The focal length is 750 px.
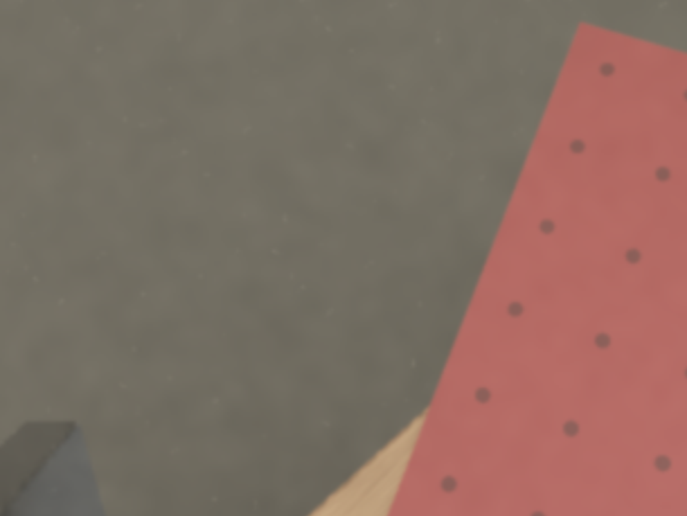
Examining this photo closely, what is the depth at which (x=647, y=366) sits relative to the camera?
13.34 inches

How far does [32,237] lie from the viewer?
1.404 m

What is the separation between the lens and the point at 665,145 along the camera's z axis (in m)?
0.365

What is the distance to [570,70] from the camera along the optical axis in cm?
38.9

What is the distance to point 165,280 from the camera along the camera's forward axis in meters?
1.319

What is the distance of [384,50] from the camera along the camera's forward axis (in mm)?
1332

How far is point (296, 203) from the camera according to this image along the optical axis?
4.252 feet
